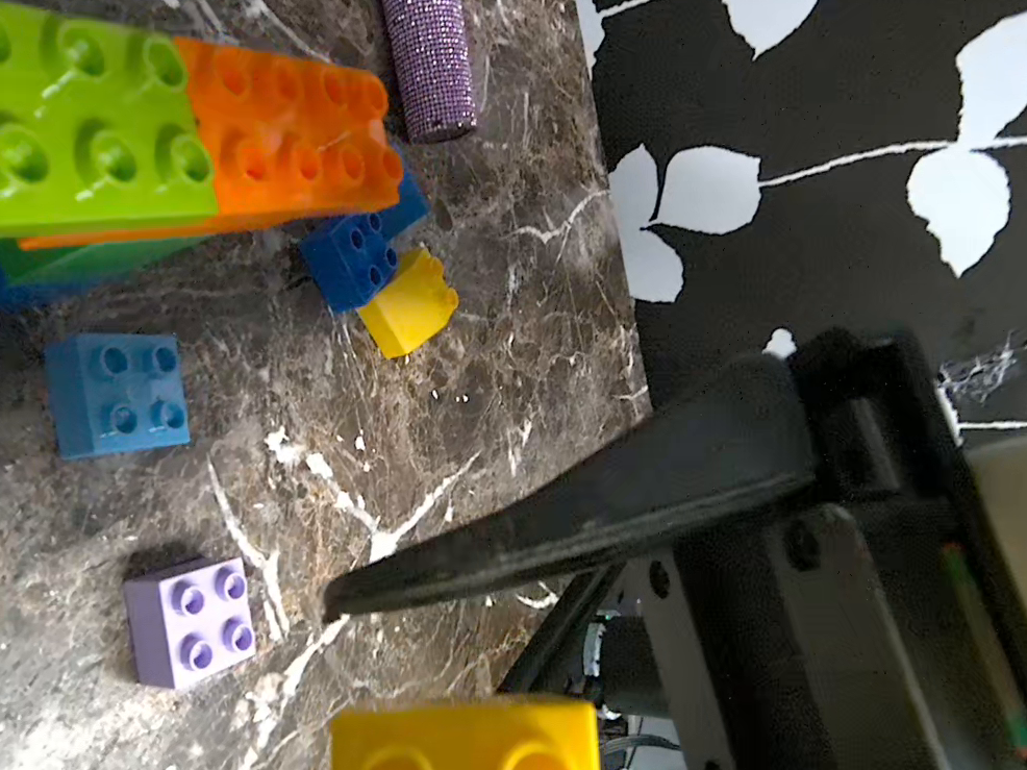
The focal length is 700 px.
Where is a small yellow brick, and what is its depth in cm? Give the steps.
Position in the image: (409, 303)
Edges: (379, 348), (443, 267)
Apparent size = √((443 − 379)² + (348 − 267)²) = 103 px
Actual size ≈ 4.6 cm
Distance from the camera = focal length × actual size / apparent size = 700 × 4.6 / 103 = 31.3 cm
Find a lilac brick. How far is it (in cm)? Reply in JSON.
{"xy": [191, 623], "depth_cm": 21.8}
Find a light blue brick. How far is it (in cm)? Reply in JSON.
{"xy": [118, 397], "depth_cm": 20.4}
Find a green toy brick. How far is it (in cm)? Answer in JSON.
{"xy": [76, 118], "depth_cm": 11.7}
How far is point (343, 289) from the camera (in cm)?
29.9
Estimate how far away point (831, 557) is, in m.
0.109
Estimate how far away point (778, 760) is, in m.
0.137
